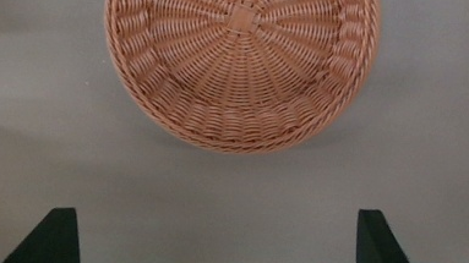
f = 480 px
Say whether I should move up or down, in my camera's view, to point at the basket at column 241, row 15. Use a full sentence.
To point straight at the basket, the robot's hand shifts in its camera picture up.
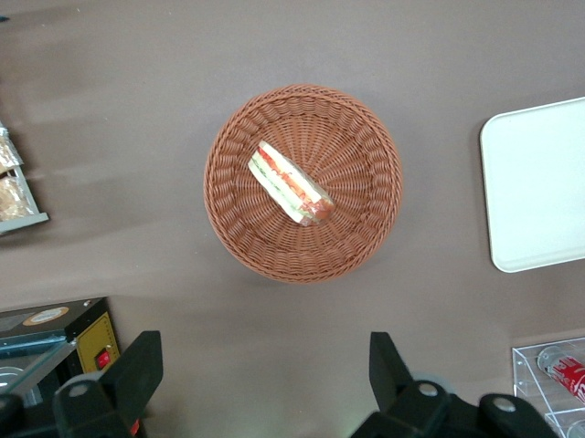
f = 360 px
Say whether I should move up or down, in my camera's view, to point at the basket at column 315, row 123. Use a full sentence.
To point straight at the basket, the robot's hand shifts in its camera picture up.
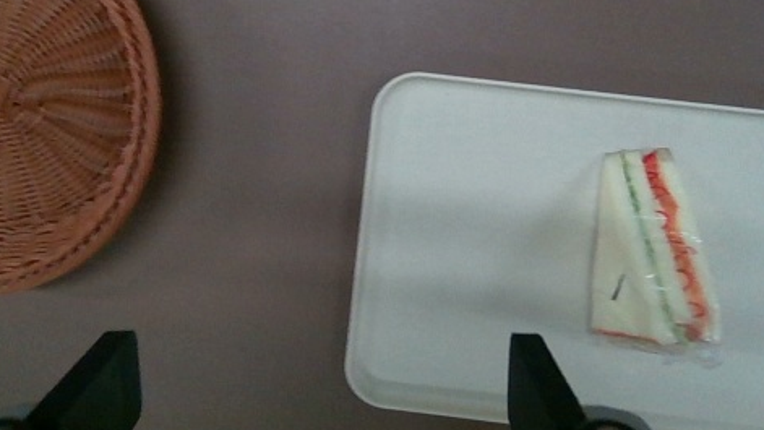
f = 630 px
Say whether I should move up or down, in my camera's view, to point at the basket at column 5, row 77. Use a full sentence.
To point straight at the basket, the robot's hand shifts in its camera picture up.
